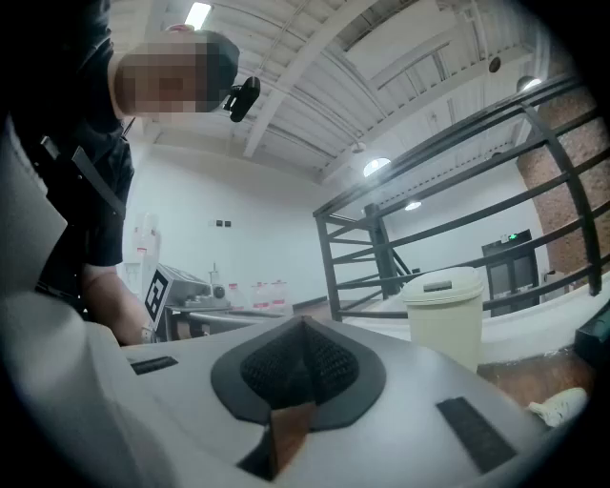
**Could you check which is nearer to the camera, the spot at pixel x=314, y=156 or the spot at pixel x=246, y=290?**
The spot at pixel x=246, y=290

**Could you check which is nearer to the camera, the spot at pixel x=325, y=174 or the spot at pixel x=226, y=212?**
The spot at pixel x=226, y=212

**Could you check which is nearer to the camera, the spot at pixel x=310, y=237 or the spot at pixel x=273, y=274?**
The spot at pixel x=273, y=274

